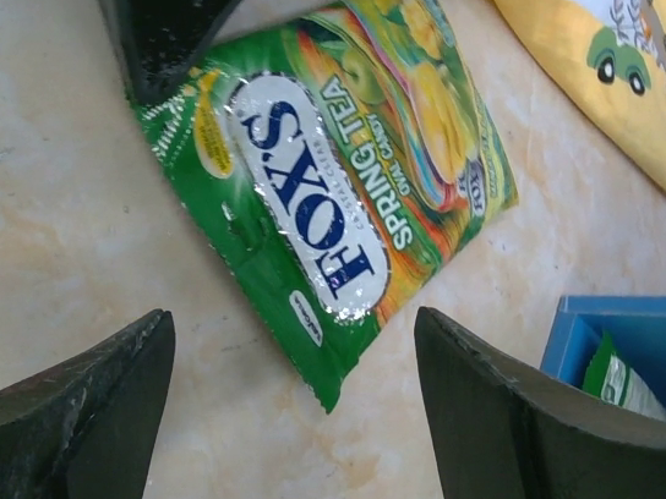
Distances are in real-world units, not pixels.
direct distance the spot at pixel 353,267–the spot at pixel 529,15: 202 mm
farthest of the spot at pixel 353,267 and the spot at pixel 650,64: the spot at pixel 650,64
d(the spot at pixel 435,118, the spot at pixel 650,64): 273 mm
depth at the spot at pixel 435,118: 230 mm
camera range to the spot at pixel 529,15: 306 mm
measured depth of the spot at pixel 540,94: 338 mm
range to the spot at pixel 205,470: 187 mm
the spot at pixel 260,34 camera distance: 190 mm
